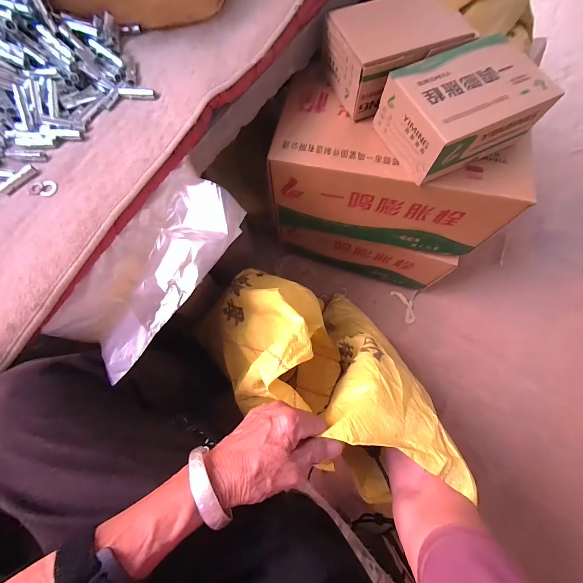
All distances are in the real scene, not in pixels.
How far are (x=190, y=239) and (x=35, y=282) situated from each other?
156 millimetres

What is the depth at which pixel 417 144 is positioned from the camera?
355mm

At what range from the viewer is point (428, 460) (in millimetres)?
261

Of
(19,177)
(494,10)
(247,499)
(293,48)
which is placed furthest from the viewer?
(494,10)

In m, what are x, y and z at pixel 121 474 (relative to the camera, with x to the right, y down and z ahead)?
(-0.147, 0.159, 0.232)

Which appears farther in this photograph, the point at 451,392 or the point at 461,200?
the point at 451,392

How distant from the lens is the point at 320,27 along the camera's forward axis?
0.407 meters

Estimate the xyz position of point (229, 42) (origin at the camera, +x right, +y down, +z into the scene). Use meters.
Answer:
(-0.081, -0.329, 0.353)

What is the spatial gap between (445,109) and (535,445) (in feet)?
2.377

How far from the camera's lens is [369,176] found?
0.404m

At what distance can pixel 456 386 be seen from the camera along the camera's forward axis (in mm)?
660

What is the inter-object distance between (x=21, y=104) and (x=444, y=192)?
1.799ft

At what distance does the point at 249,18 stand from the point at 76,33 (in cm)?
21.7

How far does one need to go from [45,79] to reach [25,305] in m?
0.262

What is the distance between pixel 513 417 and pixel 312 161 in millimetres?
715

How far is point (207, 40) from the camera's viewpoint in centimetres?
36.1

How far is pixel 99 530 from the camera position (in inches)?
7.26

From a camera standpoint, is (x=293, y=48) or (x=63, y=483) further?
(x=293, y=48)

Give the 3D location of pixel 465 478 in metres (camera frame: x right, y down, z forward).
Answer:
(0.176, 0.188, 0.270)

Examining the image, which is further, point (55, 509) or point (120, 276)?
point (120, 276)

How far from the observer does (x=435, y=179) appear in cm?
38.3

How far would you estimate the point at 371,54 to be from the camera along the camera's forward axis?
35.5 centimetres

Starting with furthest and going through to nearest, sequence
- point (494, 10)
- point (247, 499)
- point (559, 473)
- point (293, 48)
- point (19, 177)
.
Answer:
point (559, 473) > point (494, 10) > point (293, 48) > point (19, 177) > point (247, 499)
